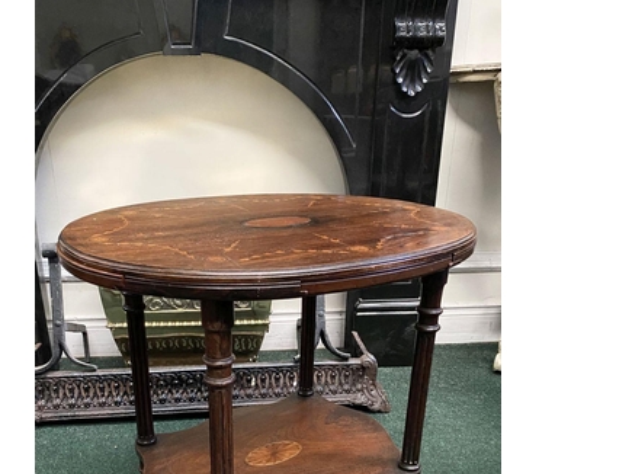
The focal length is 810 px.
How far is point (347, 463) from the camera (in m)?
1.505
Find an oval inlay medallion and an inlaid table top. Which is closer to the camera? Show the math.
Oval inlay medallion: pixel (278, 221), depth ≈ 136.7 cm
Inlaid table top: pixel (263, 246), depth ≈ 120.9 cm
Comparison: 120.9 < 136.7
Closer to the camera: inlaid table top
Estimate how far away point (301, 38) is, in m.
2.002
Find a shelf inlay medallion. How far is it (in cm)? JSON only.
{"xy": [273, 452], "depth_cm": 154.7}
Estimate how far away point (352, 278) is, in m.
1.143
